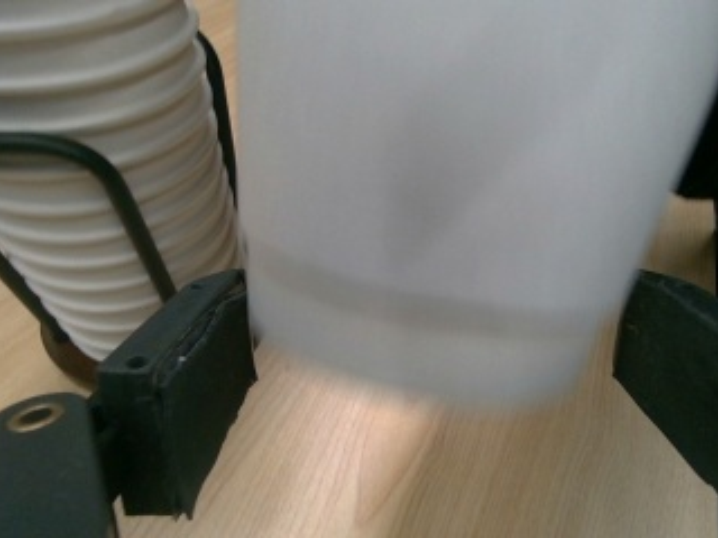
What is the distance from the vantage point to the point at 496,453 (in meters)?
0.202

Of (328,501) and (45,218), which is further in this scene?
(328,501)

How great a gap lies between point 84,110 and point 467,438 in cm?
18.3

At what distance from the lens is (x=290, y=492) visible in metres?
0.193

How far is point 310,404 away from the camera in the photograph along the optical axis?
0.218 meters

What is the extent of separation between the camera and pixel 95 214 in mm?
158

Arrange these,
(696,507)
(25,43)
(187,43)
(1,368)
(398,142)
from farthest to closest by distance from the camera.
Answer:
1. (1,368)
2. (696,507)
3. (187,43)
4. (25,43)
5. (398,142)

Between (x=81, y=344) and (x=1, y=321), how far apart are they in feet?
0.222

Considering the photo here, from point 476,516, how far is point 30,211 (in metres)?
0.188

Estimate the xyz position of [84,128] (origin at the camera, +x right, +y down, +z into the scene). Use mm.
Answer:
(-76, -39, 138)

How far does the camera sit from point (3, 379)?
0.226 m

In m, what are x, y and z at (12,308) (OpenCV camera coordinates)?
(-0.175, 0.020, 0.253)

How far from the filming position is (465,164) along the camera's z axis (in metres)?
0.064

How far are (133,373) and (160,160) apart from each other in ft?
0.364

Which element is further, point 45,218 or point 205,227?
point 205,227

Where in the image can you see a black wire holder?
(117, 189)

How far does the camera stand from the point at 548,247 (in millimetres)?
69

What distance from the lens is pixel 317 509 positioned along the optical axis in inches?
7.41
